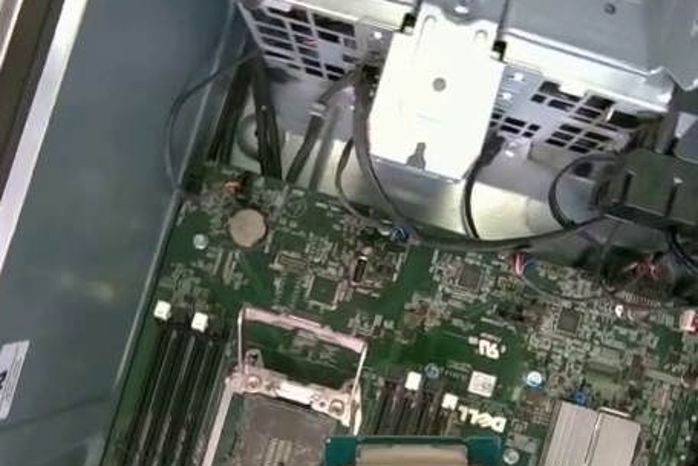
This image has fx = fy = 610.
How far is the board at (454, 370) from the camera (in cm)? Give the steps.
Physical size: about 30.4 cm
Edges: (165, 250), (681, 464)
Apparent size = sqrt((681 - 165)^2 + (464 - 250)^2) = 559 px
Distance = focal length * physical size / apparent size = 610 * 30.4 / 559 = 33.2 cm
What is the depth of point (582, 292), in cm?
33.0
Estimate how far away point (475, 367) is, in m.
0.329
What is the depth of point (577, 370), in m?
0.329
